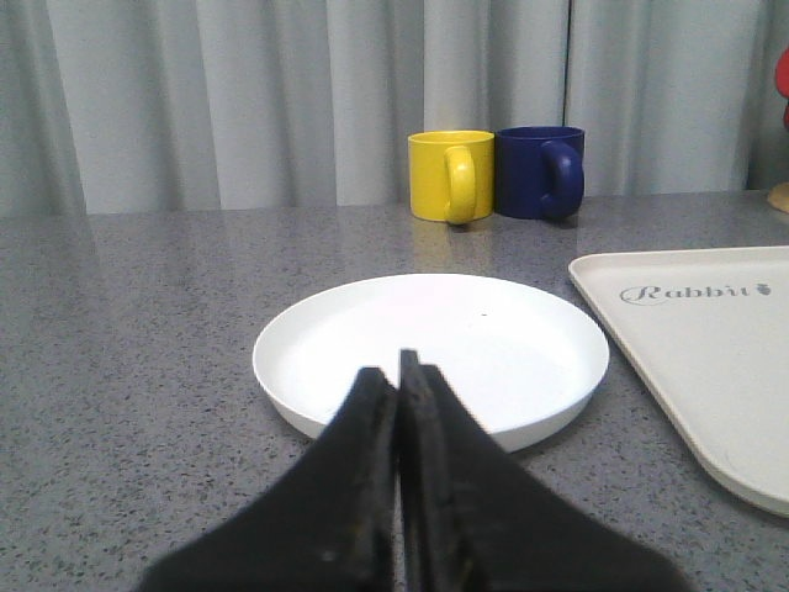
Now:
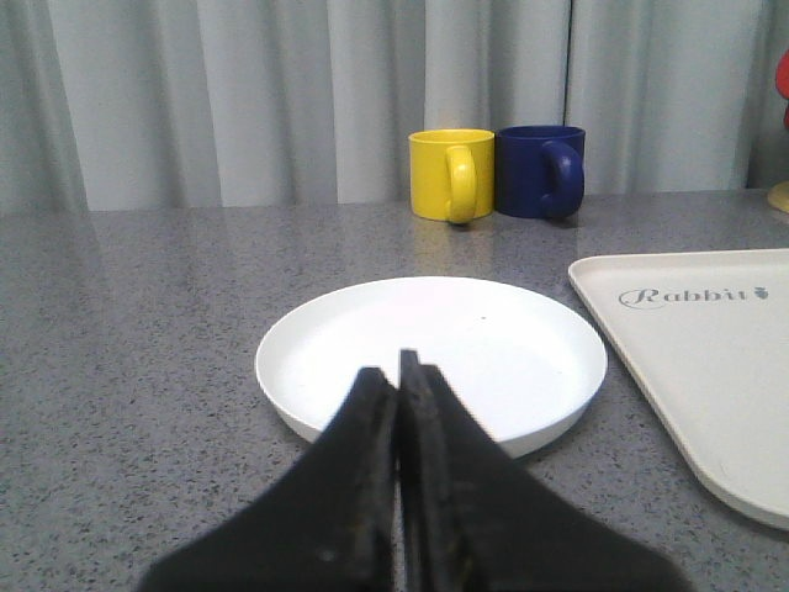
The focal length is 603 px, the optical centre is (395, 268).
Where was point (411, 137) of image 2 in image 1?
[410, 138]
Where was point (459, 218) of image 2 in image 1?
[458, 219]
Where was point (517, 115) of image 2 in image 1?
[516, 116]
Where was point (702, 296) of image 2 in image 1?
[704, 293]
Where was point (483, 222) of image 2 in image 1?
[483, 223]
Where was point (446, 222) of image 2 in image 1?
[446, 223]
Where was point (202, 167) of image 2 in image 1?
[201, 169]
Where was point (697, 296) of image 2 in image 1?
[699, 293]
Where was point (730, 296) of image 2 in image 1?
[732, 292]
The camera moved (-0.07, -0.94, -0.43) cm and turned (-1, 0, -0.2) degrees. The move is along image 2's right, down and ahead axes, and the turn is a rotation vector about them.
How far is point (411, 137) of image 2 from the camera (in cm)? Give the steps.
Match in image 1: (410, 138)
Lens distortion: small
With the camera's turn undone = (410, 138) rotated by (1, 0, 0.2) degrees = (411, 127)
Disparity in y = 127 − 137 = -10 px
Pixels from centre = 127 − 268 = -141 px
Depth = (focal length × move down − pixels from centre × move ahead) ÷ disparity = (603 × (-0.94) − (-141) × (-0.43)) ÷ (-10) = (-566.82 − 60.63) ÷ (-10) = -627.45 ÷ (-10) = 62.7 cm
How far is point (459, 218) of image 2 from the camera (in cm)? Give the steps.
Match in image 1: (458, 219)
Lens distortion: small
With the camera's turn undone = (458, 219) rotated by (1, 0, 0.2) degrees = (458, 209)
Disparity in y = 209 − 218 = -9 px, too small to triangulate
Estimated depth ≈ 57.5 cm
